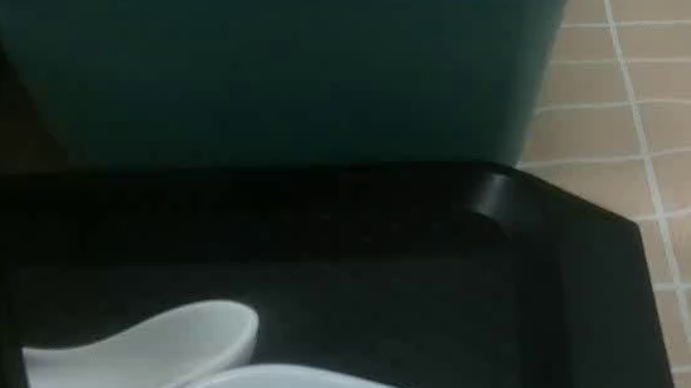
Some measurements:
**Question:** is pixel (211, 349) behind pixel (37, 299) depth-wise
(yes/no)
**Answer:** No.

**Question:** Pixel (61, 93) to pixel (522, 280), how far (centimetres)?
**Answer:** ~17.5 cm.

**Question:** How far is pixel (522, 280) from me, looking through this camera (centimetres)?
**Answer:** ~37.9 cm.

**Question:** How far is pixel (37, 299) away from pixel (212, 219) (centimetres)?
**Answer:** ~6.8 cm.

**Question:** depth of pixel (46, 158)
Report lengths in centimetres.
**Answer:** ~48.2 cm.

